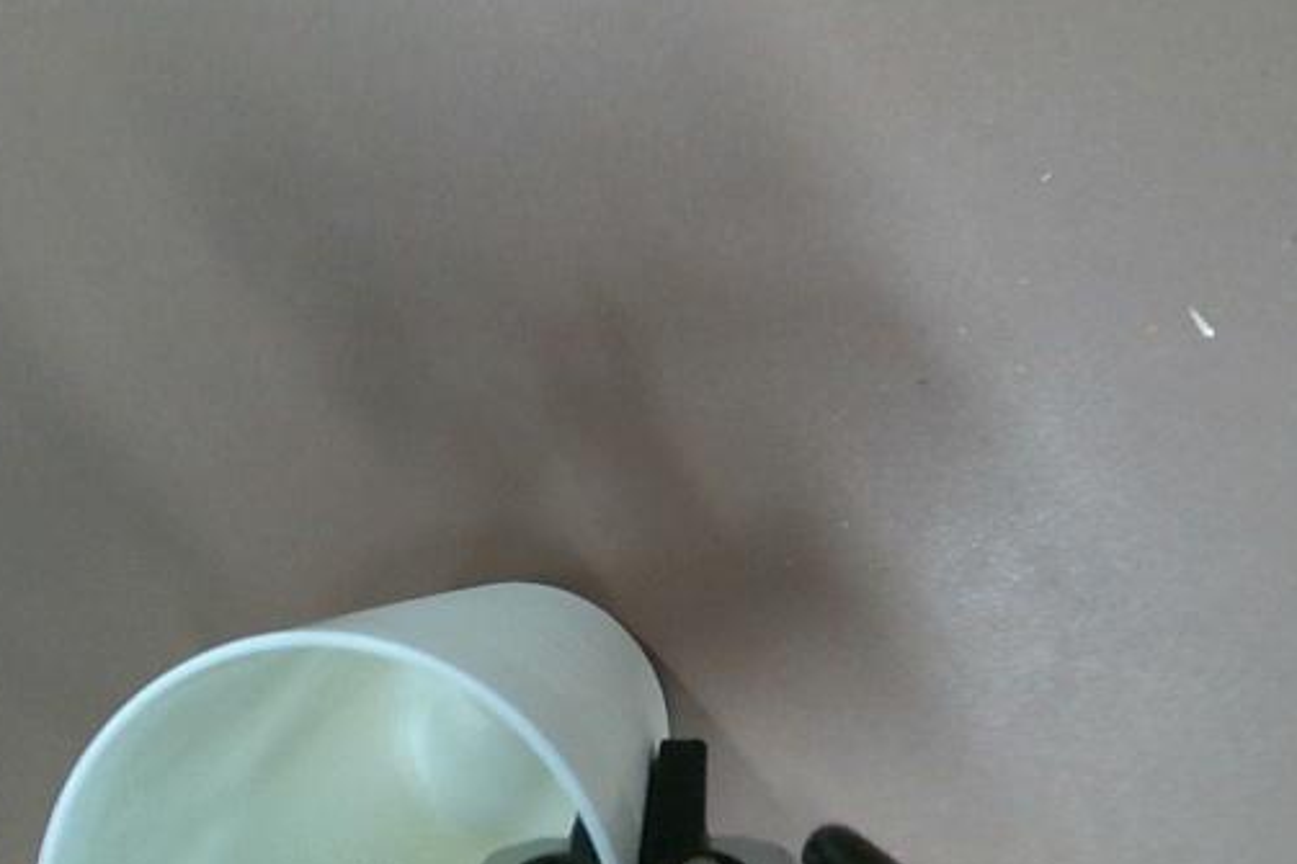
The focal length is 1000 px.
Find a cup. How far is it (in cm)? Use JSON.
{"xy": [403, 741], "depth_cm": 19.6}
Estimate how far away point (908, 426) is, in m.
0.185
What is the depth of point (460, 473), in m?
0.192
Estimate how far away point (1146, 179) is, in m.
0.180
